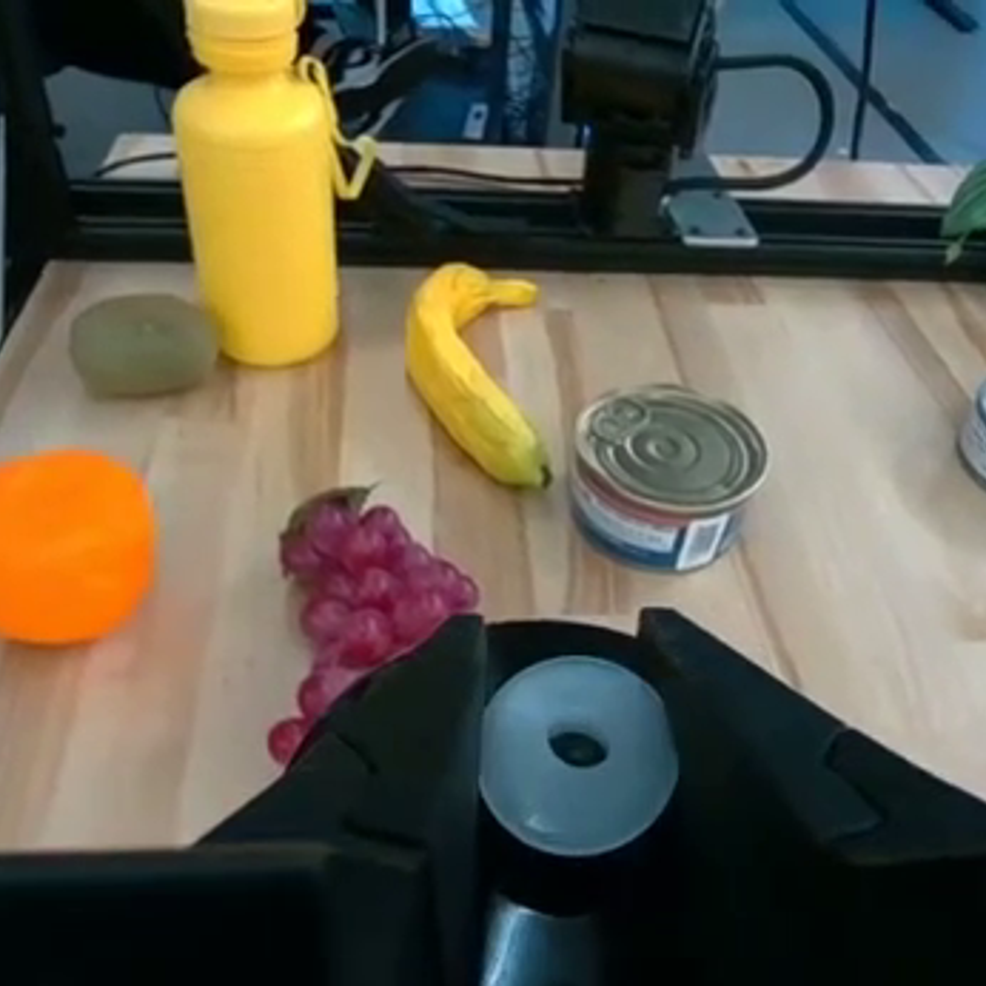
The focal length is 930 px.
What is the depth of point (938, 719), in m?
0.37
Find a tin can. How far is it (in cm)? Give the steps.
Location: (671, 471)
Endpoints: (578, 470), (759, 486)
Apparent size = √((759 − 578)² + (486 − 470)²) = 182 px
Actual size ≈ 7.7 cm
Distance from the camera = focal length × actual size ÷ apparent size = 930 × 7.7 ÷ 182 = 39.3 cm
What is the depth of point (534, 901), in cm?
8.6
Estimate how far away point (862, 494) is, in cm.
45.9
